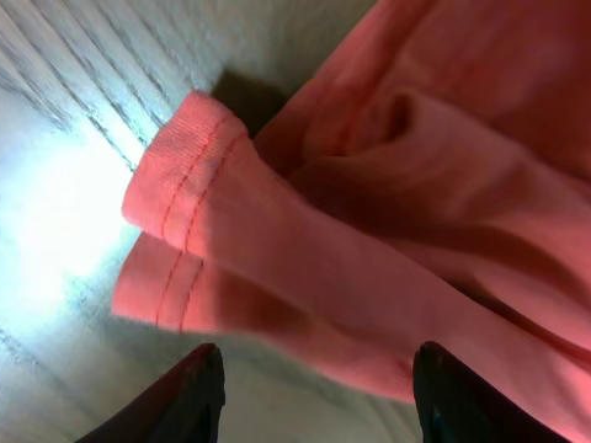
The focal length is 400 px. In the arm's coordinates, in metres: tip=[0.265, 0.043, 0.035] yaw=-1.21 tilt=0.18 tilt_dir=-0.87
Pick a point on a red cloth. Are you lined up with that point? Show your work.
Red cloth: at (459, 204)
Going straight down, the gripper lands at: (300, 294)
Error right in the image: about 0.054 m
Error up in the image: about 0.022 m
Image right, in the arm's axes = (cos(yaw), sin(yaw)) = (cos(-1.21), sin(-1.21)) = (0.353, -0.936)
Image up, in the arm's axes = (-sin(yaw), cos(yaw)) = (0.936, 0.353)
Move = error right * image right + error up * image up = 0.054 * (0.353, -0.936) + 0.022 * (0.936, 0.353) = (0.040, -0.043) m
New position = tip + move = (0.265, 0.043) + (0.040, -0.043) = (0.305, 0.000) m
Distance to move = sqrt(0.040^2 + (-0.043)^2) = 0.059 m
Lined up (within 0.02 m)? 0.059 >= 0.02, so no
